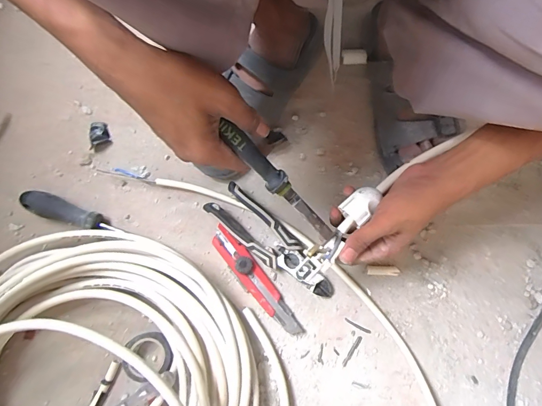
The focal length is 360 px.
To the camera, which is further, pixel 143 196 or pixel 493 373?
pixel 143 196

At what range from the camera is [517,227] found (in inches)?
17.88

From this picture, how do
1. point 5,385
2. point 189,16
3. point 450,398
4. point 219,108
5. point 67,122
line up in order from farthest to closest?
point 67,122 > point 5,385 > point 450,398 > point 219,108 > point 189,16

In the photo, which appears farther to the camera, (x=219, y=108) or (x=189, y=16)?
(x=219, y=108)

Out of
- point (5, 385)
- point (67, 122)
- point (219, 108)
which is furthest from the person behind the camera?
point (67, 122)

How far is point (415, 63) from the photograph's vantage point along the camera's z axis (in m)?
0.375

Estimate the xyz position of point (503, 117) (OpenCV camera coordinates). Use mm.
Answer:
(176, -65, 260)

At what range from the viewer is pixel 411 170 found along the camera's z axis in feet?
1.179

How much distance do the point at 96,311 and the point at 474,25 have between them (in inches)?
19.59

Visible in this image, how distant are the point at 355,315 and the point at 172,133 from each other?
1.008 ft

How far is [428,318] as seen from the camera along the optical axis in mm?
436

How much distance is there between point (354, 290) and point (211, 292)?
0.178 metres

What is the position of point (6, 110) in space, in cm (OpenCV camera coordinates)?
(-37.4, -13.2, 55.3)

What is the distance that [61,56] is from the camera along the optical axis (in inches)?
22.66

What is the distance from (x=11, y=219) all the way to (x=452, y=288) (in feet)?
1.922

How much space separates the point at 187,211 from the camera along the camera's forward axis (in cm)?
49.6

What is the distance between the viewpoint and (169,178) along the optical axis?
0.507 m

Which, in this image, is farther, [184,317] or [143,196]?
[143,196]

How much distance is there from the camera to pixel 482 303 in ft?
1.414

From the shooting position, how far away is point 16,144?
537 mm

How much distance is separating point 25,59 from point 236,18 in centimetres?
44.1

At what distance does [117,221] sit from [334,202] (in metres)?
0.289

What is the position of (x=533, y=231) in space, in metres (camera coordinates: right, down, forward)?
(0.351, 0.038, 0.452)
